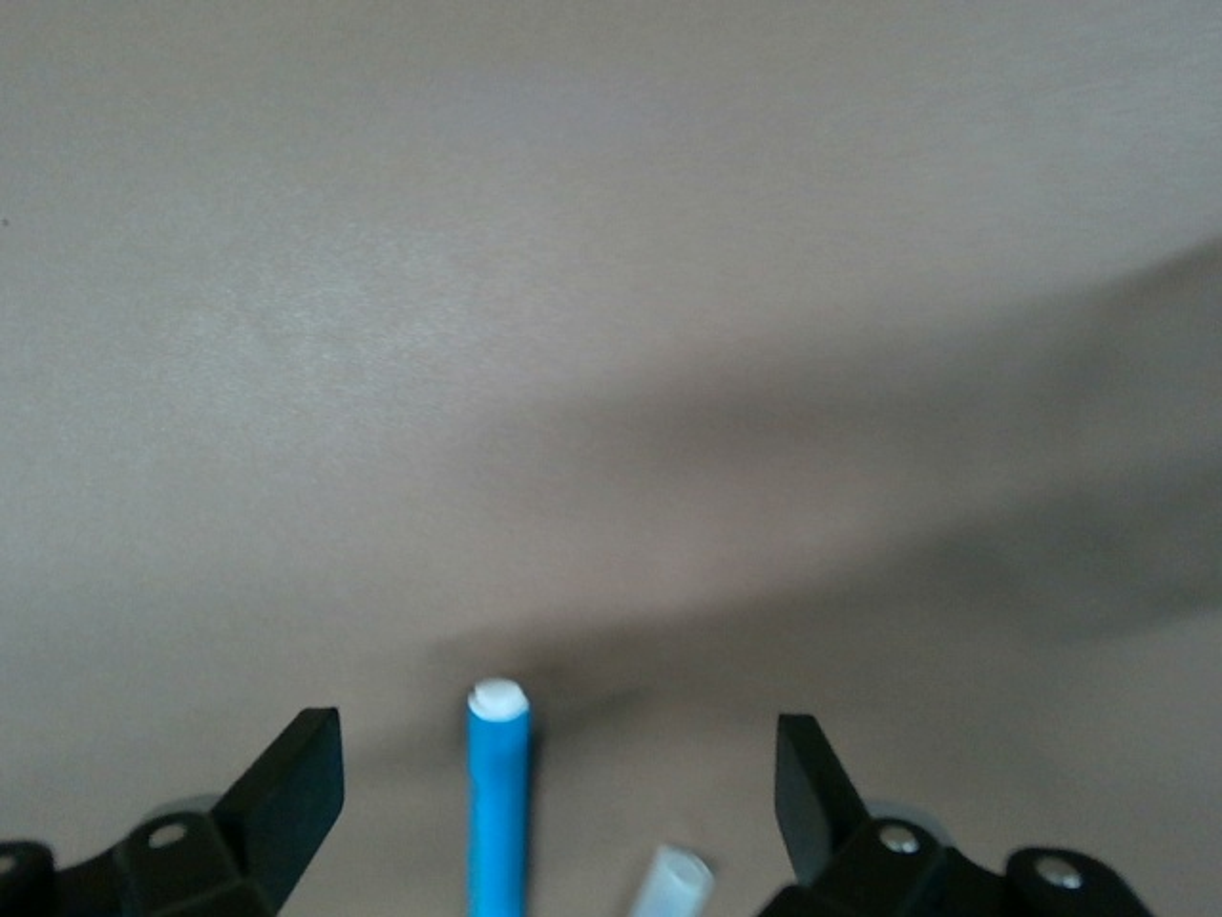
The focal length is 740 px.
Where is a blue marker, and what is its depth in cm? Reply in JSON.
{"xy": [499, 707], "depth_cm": 19.5}
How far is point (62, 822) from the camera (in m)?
0.213
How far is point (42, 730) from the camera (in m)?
0.210
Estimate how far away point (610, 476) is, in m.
0.195
